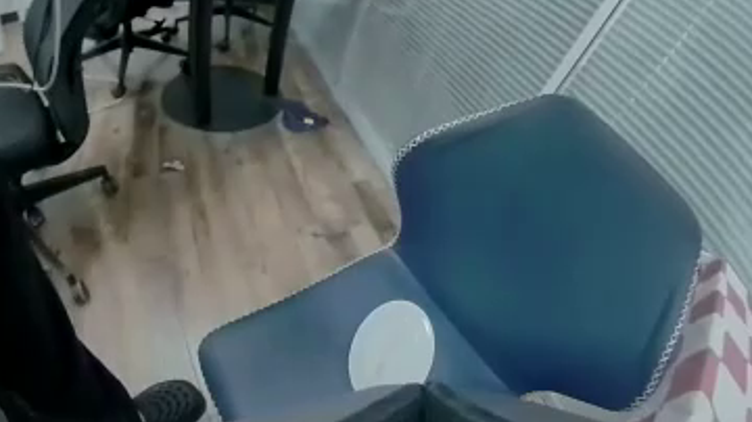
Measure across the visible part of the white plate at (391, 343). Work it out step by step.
Actual size ≈ 13.3 cm
Edge pixels: (351, 345), (433, 345)
Size in pixels = 433 - 351 = 82 px
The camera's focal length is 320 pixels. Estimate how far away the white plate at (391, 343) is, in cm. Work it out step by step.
Distance from the camera = focal length · actual size / size in pixels = 320 · 13.3 / 82 = 51.9 cm
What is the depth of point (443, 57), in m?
1.050
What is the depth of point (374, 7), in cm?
127.7
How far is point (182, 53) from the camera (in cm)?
130.5
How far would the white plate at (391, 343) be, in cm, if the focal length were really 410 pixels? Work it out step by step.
Distance from the camera = focal length · actual size / size in pixels = 410 · 13.3 / 82 = 66.5 cm
